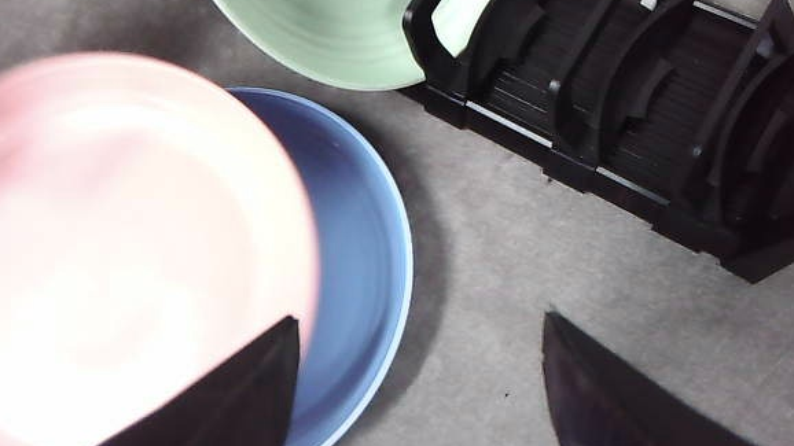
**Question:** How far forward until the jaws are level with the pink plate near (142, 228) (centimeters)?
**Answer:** Approximately 14.2 cm

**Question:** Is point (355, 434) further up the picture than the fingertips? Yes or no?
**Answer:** No

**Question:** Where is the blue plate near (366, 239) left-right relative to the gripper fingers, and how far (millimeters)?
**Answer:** 26 mm to the left

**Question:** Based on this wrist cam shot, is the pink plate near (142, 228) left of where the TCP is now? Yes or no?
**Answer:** Yes

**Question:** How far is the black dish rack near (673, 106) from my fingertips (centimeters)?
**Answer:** Approximately 23.8 cm

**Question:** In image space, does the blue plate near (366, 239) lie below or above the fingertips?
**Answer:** Above

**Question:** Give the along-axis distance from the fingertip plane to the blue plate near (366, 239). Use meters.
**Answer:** Approximately 0.175 m

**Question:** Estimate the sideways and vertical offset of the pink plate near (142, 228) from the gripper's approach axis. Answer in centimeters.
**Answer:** 12.1 cm to the left, then 4.3 cm down

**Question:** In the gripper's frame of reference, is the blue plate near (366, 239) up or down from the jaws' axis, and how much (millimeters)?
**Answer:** 65 mm down

